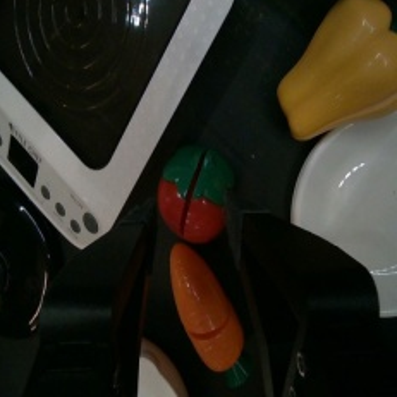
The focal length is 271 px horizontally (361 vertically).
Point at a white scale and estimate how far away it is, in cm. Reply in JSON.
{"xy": [95, 61], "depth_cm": 17.7}
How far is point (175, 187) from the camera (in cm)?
16.9
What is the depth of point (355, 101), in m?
0.143
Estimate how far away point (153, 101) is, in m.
0.169
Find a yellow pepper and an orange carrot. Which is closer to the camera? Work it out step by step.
Yellow pepper: pixel (339, 64), depth: about 14.1 cm
Orange carrot: pixel (201, 310), depth: about 18.0 cm
Depths: 14.1 < 18.0
Closer to the camera: yellow pepper
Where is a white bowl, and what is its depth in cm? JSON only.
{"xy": [361, 189], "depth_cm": 17.8}
